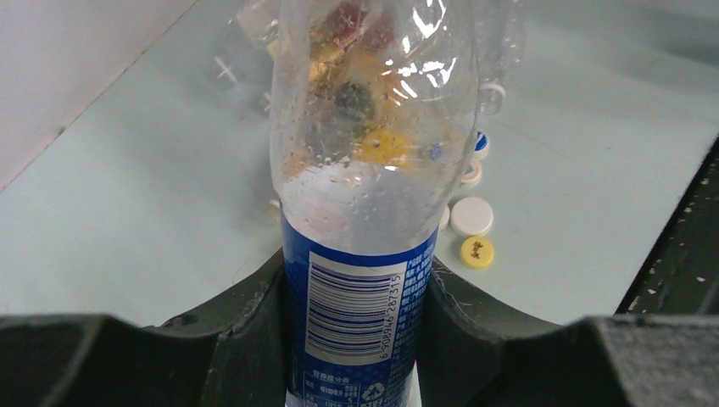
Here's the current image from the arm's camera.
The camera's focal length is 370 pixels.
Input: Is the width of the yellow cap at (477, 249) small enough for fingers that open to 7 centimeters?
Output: Yes
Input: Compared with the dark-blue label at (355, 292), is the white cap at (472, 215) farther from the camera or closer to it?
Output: farther
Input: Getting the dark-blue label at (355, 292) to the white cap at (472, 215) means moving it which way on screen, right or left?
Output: right
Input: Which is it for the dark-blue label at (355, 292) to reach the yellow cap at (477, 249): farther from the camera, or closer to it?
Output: farther
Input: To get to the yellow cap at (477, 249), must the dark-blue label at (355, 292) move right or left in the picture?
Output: right
